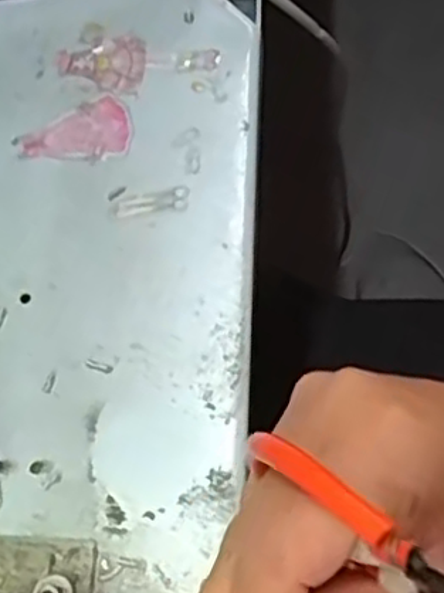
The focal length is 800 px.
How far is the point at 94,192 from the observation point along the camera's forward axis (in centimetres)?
31.2

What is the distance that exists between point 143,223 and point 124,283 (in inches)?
0.98

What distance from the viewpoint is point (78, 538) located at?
0.879ft

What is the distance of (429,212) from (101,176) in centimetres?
81.0

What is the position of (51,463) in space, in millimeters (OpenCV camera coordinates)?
(-57, 56, 278)

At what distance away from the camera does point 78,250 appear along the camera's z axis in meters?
0.305

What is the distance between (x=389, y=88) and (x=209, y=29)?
41.05 inches

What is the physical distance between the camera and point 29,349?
11.52 inches

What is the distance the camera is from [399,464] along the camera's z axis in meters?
0.184

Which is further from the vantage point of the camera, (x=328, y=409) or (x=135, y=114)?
(x=135, y=114)

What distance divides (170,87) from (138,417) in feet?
0.446

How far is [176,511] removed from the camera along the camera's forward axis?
26.9 cm

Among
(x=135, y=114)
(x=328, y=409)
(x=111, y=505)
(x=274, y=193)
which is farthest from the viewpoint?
(x=274, y=193)

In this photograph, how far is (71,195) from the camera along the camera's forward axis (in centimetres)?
31.3

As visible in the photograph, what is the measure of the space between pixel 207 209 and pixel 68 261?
56 mm

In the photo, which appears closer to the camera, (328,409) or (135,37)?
(328,409)

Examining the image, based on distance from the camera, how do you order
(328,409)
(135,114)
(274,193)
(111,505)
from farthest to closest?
(274,193)
(135,114)
(111,505)
(328,409)

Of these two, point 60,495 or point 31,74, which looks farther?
point 31,74

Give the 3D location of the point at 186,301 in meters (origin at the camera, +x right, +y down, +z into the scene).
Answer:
(-0.013, 0.001, 0.294)

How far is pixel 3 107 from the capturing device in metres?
0.329

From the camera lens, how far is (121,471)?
27.5 centimetres

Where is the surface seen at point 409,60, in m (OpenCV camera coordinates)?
(0.310, -0.391, 1.286)

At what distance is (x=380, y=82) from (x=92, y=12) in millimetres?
1042
